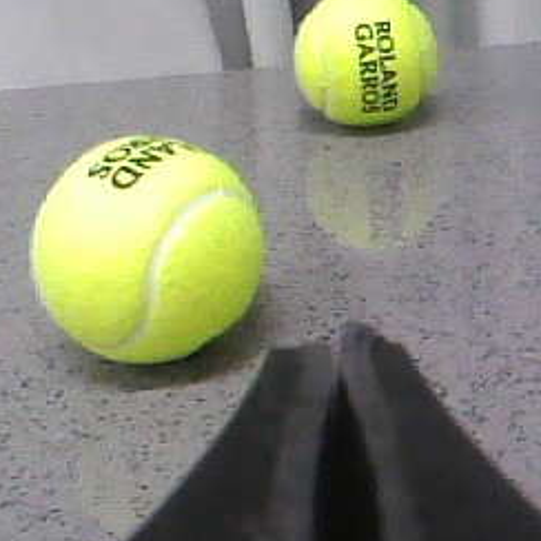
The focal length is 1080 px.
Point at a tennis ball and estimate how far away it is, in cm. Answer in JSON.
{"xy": [145, 240], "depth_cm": 30.1}
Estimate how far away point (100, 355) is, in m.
0.34
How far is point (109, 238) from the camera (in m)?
0.30
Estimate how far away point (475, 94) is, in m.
0.57
